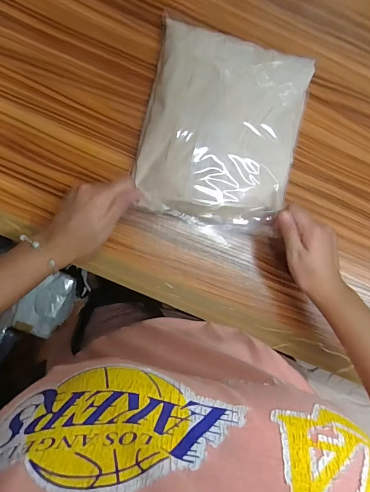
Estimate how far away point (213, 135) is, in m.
0.43
